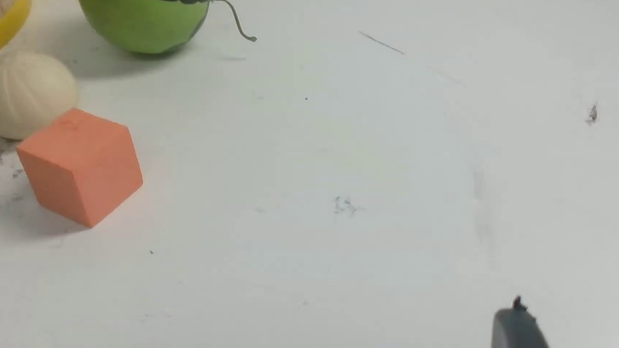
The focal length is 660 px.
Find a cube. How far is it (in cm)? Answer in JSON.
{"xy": [79, 162], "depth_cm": 28.1}
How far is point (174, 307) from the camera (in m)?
0.265
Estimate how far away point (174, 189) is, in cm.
31.8
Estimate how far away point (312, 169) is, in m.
0.324
